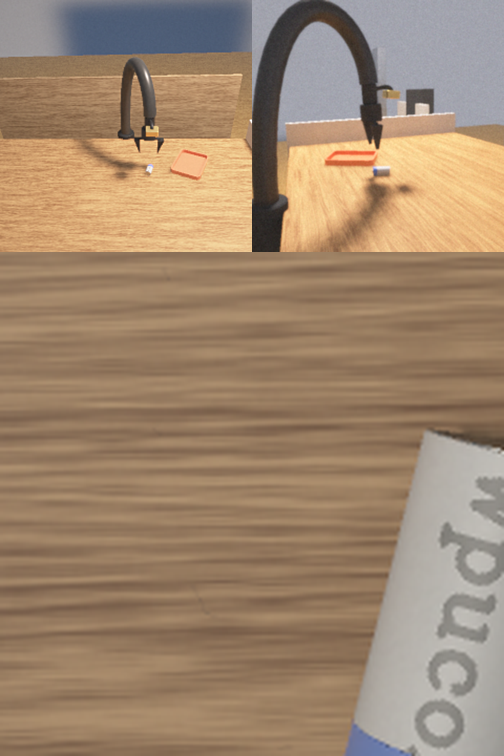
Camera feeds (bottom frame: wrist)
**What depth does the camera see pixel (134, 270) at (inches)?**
~8.8 in

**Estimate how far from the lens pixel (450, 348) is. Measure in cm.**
~22.2 cm

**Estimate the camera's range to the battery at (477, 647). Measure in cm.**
~19.9 cm

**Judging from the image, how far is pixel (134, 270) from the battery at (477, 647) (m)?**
~0.069 m

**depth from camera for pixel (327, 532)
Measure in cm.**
~22.6 cm

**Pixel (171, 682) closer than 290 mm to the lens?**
Yes

